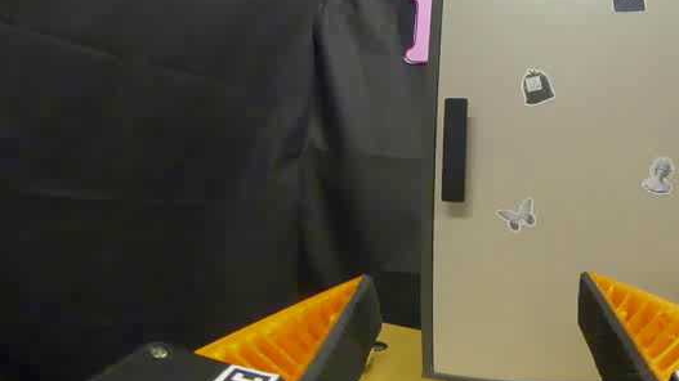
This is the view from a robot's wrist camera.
Locate a cabinet and estimate the distance from the camera (cm). Answer: <570, 138>, 42 centimeters
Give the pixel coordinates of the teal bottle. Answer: I'd need a view that shows the teal bottle, and this one doesn't.
